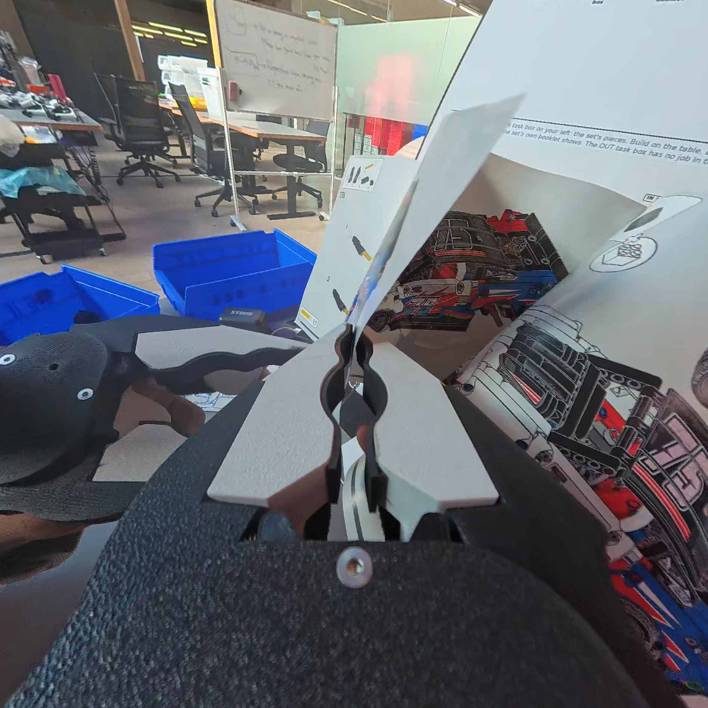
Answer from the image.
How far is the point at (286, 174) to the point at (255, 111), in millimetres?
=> 650
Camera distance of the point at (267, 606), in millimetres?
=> 45
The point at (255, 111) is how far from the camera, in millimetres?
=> 2422
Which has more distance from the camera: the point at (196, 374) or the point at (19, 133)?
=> point at (19, 133)
